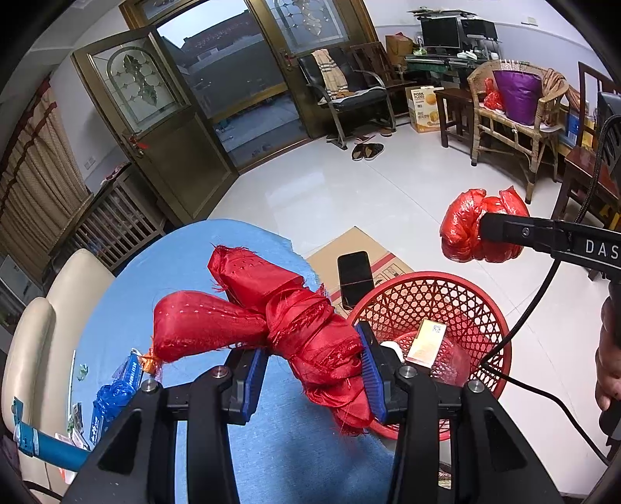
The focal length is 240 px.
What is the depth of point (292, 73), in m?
1.869
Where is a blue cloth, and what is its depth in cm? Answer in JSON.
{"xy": [292, 455], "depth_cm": 19.8}
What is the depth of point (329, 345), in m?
0.103
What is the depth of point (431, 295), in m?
0.363
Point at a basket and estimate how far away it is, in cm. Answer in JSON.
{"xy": [395, 308], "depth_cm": 38.9}
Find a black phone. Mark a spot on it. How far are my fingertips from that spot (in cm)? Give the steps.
Where the fingertips would meet: pixel (308, 327), depth ≈ 13.1 cm
Black phone: pixel (354, 266), depth ≈ 56.9 cm
Ahead = object depth - fingertip depth = 56.9 - 13.1 = 43.8 cm
Right of the fingertips ≈ 10.9 cm
Down from the fingertips ≈ -3.2 cm
Straight-line distance = √(ahead² + right² + down²) = √(43.8² + 10.9² + (-3.2)²) = 45.2 cm
